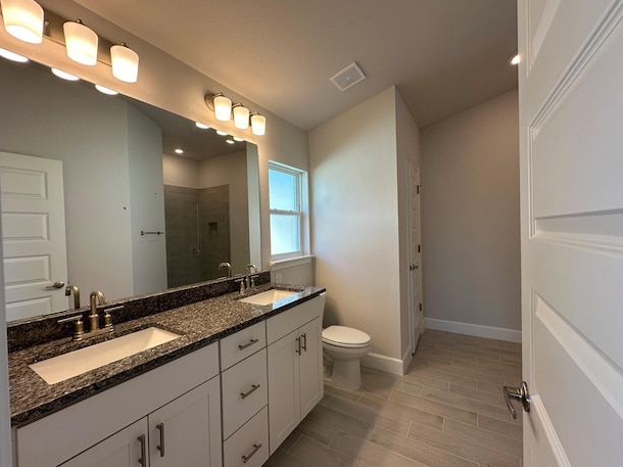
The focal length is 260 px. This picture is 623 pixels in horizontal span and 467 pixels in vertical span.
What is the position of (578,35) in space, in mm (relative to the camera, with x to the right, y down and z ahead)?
(364, -269, 349)

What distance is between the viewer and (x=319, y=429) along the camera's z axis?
1796mm

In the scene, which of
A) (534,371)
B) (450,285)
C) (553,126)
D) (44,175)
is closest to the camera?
(553,126)

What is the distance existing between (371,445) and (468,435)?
0.64 m

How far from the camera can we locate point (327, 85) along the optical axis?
7.10 ft

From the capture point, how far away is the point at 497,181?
9.63 ft

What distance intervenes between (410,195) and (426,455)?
2.11 metres

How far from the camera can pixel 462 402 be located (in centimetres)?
201

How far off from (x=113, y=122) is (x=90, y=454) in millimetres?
1423

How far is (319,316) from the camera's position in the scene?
1.96 meters

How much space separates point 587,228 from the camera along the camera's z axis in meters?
0.35

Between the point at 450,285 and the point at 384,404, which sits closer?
the point at 384,404

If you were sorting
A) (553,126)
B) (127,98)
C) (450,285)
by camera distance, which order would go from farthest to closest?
(450,285)
(127,98)
(553,126)

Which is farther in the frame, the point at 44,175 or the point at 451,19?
the point at 451,19

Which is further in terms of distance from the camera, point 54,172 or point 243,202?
point 243,202

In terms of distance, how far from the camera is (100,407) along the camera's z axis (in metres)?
0.84

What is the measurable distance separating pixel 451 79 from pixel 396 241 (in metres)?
1.55

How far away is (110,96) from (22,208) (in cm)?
68

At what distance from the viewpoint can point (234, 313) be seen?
4.85 feet

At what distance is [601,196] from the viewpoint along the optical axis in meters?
0.31

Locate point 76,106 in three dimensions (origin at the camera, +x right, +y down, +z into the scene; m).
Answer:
(-1.11, -0.60, 1.28)

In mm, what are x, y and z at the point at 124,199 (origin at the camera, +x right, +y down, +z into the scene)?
(-1001, -181, 1438)

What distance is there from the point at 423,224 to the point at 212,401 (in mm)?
3088
